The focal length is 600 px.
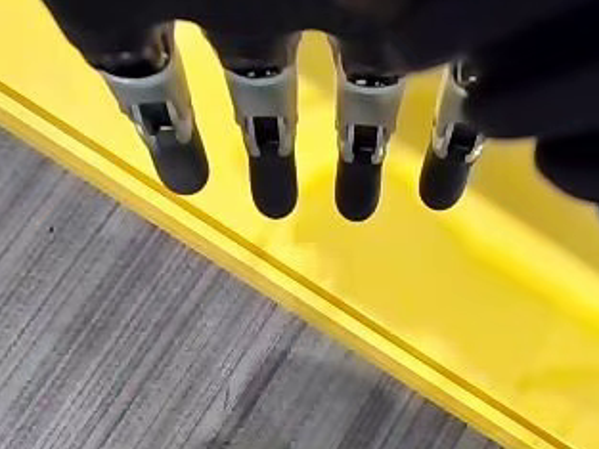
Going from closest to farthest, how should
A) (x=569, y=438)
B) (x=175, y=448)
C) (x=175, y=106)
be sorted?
1. (x=175, y=106)
2. (x=569, y=438)
3. (x=175, y=448)

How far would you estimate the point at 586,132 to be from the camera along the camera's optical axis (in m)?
0.07

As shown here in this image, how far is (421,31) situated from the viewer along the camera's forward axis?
0.224 feet

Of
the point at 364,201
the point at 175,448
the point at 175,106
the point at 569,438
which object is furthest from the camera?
the point at 175,448

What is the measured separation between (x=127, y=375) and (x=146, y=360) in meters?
0.02

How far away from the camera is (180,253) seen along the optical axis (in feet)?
2.03

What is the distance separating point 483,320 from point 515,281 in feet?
0.12

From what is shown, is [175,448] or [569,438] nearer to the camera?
[569,438]

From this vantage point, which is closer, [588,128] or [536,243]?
[588,128]

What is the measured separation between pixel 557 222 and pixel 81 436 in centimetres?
46.9

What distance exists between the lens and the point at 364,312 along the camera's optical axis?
1.293 feet

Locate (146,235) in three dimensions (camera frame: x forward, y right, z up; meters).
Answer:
(0.625, -0.155, -0.014)

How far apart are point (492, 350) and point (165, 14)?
14.01 inches

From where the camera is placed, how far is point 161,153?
0.497 ft

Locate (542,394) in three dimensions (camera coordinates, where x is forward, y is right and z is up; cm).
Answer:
(38.0, 16.5, -11.4)

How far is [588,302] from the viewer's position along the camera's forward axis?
15.72 inches

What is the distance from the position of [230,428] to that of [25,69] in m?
0.35

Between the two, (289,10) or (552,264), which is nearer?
(289,10)

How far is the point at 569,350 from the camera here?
38.9 cm

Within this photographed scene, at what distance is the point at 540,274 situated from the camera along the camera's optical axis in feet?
1.33

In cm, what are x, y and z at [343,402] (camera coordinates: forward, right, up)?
(57.5, 4.3, -17.8)

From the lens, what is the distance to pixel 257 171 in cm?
18.2

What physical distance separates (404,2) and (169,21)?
0.04 m
